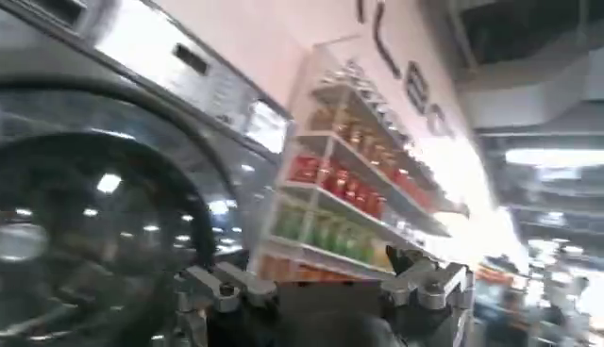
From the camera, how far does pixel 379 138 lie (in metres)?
2.372

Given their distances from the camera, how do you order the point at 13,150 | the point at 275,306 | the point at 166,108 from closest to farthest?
1. the point at 275,306
2. the point at 13,150
3. the point at 166,108

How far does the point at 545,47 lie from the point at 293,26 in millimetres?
3780

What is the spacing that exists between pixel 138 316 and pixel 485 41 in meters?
5.288

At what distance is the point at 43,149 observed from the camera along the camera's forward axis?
1.430ft

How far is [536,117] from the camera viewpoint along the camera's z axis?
15.031 feet

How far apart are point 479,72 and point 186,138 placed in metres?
4.923

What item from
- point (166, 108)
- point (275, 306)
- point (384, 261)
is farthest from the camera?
point (384, 261)

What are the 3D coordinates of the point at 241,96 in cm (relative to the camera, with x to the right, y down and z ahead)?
(-13.8, -17.7, 66.8)

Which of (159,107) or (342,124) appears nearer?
(159,107)

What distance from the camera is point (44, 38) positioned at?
0.414 m

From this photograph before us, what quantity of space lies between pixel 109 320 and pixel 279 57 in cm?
159.0

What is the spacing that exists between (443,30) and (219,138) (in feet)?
14.023

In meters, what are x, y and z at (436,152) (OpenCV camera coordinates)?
(1.775, -0.372, 4.231)

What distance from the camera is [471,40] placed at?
412.5 cm

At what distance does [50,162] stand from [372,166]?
189.1 cm

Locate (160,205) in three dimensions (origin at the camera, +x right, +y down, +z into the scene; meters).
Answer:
(-0.269, 0.047, 0.579)

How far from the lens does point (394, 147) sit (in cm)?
252.2

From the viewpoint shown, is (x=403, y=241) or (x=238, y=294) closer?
(x=238, y=294)

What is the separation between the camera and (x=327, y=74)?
1.997m

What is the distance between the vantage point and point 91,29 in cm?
45.1

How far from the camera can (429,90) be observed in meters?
3.830

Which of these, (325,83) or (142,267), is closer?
(142,267)
